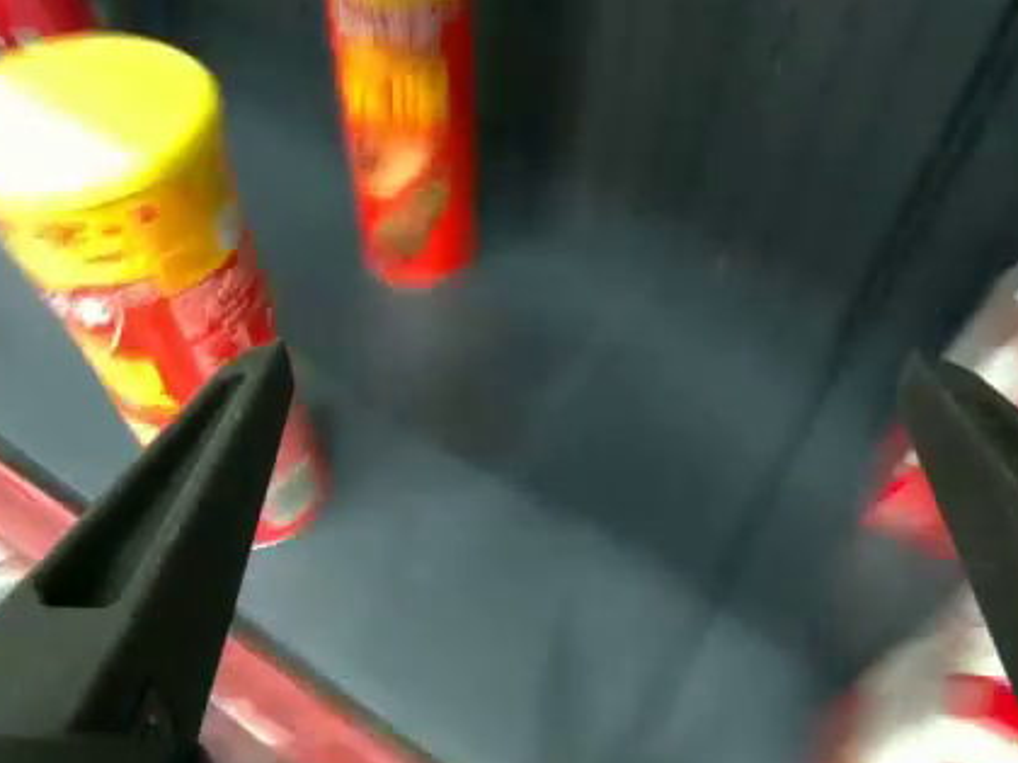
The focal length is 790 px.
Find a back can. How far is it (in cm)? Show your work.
Position in the image: (401, 117)
Edges: (342, 122), (476, 116)
Apparent size = √((476 − 342)² + (122 − 116)²) = 134 px
Real size ≈ 6.8 cm
Distance from the camera = focal length × real size ÷ apparent size = 790 × 6.8 ÷ 134 = 40.1 cm
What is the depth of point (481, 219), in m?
0.504
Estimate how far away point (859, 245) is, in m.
0.411
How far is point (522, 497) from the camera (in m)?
0.386
